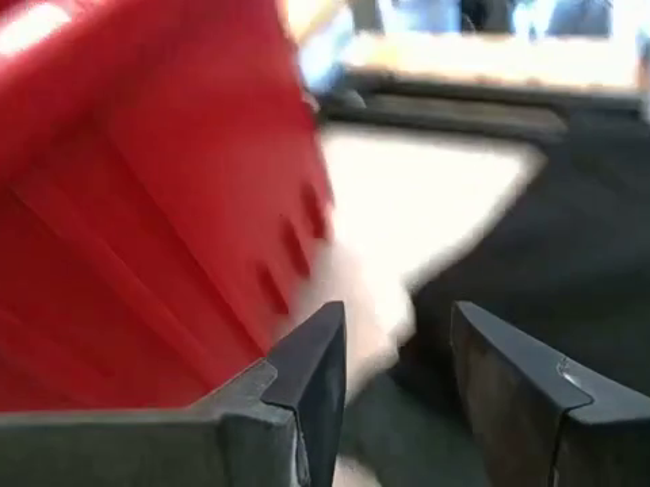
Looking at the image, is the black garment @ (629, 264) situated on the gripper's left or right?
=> right
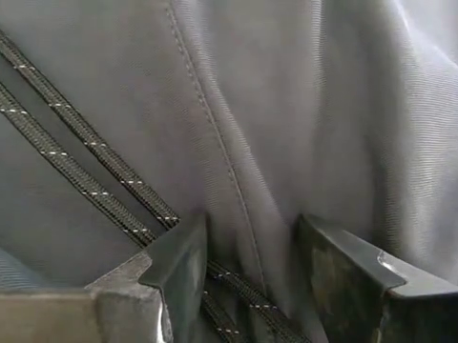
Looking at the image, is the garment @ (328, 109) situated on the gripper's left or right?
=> right
